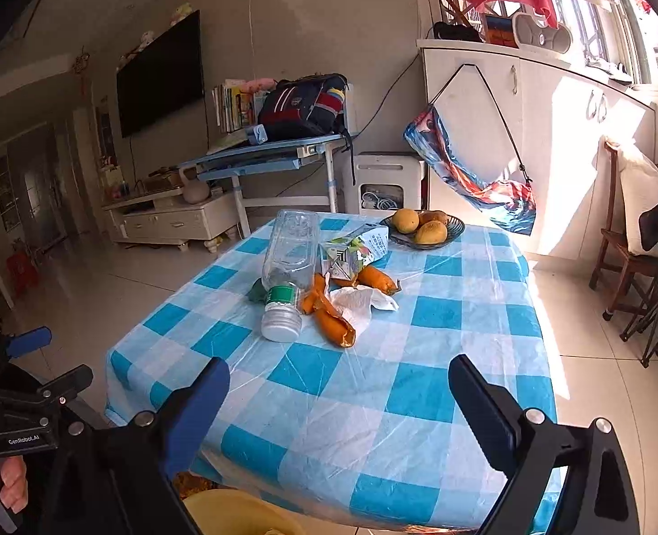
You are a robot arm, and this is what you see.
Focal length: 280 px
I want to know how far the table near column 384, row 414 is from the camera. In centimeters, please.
about 19.1 cm
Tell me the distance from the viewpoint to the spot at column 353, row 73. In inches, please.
about 45.8 in
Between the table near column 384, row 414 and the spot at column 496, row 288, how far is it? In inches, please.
about 9.1 in
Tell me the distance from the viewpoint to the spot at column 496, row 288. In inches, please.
about 12.4 in
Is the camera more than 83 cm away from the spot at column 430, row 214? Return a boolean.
false
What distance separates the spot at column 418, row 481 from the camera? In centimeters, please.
about 13.6 cm
